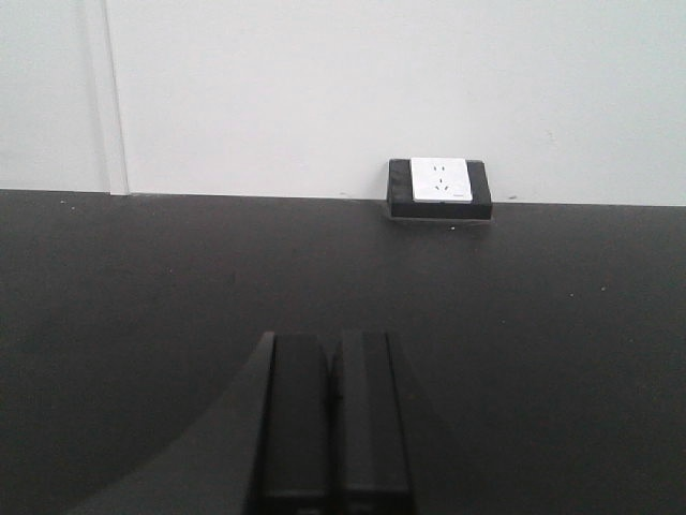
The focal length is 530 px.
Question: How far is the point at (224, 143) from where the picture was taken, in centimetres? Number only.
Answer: 83.2

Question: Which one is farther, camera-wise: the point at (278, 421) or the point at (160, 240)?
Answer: point at (160, 240)

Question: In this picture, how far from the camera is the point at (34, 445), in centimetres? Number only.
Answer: 34.3

